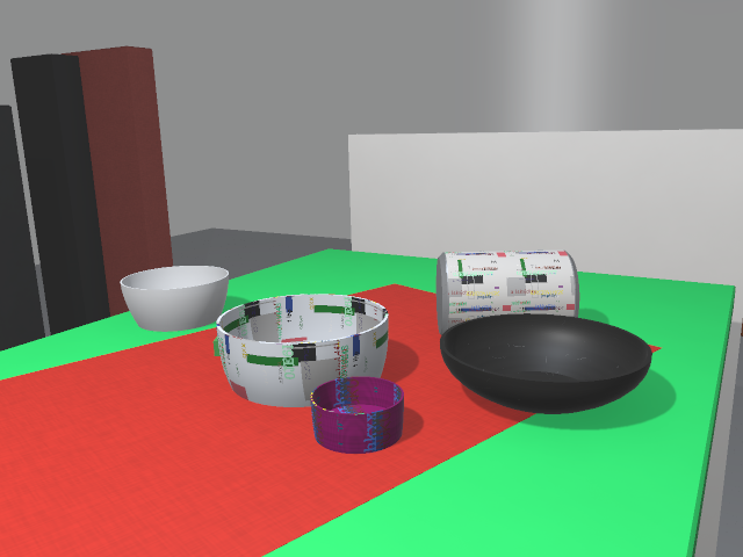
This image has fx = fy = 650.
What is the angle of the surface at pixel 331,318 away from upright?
~5°
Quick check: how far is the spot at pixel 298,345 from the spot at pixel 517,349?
~6.8 inches
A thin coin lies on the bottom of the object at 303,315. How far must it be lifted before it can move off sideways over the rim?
~1.5 inches
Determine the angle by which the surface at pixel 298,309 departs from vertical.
~2°
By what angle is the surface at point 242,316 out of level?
~89°
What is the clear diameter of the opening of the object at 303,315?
~4.7 inches
